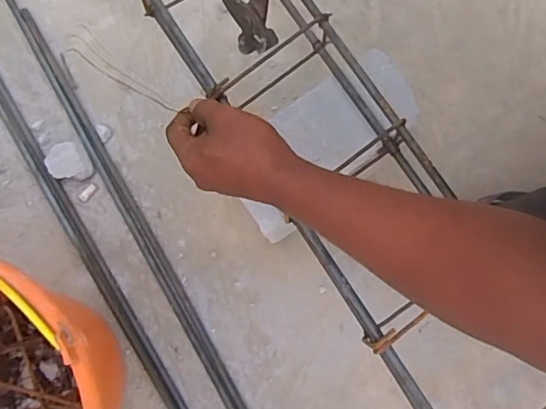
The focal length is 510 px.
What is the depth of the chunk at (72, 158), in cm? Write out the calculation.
Edge pixels: (44, 162), (91, 162)
Real size ≈ 6.2 cm
Apparent size = 91 − 44 = 47 px
Depth = focal length × real size ÷ apparent size = 510 × 6.2 ÷ 47 = 67.3 cm
